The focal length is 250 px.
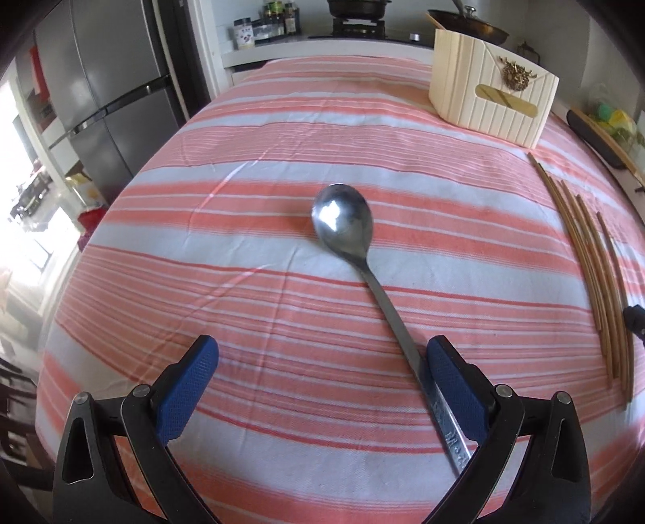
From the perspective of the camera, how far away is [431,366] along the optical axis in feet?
0.324

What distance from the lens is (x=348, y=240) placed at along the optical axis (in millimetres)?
132

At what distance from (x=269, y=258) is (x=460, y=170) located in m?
0.179

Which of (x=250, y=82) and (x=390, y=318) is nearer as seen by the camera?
(x=390, y=318)

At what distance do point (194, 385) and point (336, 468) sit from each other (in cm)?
6.9

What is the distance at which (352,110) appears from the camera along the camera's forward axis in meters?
0.252

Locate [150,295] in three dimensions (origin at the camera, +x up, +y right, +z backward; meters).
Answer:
(-0.018, -0.108, -0.131)

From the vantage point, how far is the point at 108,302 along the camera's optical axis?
12.8 cm

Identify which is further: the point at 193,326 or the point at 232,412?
the point at 193,326

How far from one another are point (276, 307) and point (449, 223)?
124 millimetres

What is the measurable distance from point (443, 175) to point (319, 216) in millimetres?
124

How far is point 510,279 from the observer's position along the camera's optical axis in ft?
0.408

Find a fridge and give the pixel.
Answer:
[108,93]

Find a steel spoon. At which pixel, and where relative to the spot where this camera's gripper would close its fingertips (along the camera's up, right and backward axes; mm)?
[343,219], offset (60, 12, 0)

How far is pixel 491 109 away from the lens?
0.204 metres

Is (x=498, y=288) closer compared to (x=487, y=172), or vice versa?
(x=498, y=288)

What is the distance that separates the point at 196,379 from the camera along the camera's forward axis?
0.085 m

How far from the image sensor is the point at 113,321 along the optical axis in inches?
4.74

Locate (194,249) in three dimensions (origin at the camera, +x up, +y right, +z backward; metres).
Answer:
(0.012, -0.084, -0.150)
